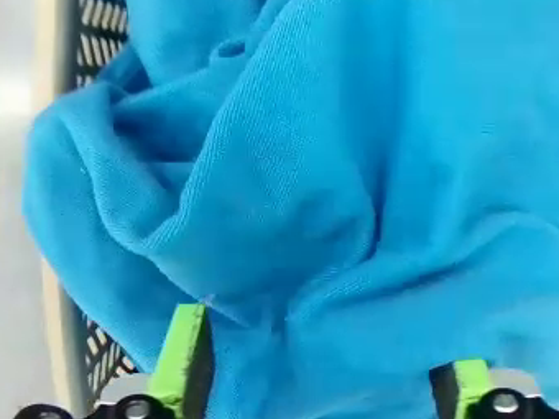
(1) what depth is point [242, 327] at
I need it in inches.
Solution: Roughly 5.9 in.
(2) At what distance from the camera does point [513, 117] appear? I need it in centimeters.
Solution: The depth is 13.9 cm.
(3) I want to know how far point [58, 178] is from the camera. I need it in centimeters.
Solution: Close to 15.5 cm.
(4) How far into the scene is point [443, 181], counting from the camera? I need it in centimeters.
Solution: About 13.9 cm from the camera.
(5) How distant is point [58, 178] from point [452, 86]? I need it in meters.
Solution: 0.106 m
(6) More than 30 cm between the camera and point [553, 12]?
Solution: no
